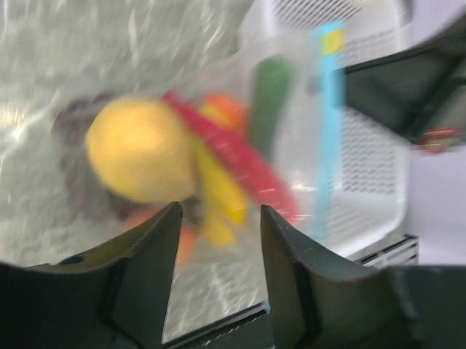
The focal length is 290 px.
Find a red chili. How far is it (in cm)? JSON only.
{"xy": [256, 177], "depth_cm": 20.0}
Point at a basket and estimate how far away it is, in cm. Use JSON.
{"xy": [368, 207], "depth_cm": 46.7}
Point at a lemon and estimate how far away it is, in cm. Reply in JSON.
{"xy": [138, 150], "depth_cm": 21.2}
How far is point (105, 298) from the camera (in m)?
0.063
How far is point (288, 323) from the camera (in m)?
0.077
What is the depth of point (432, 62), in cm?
18.2
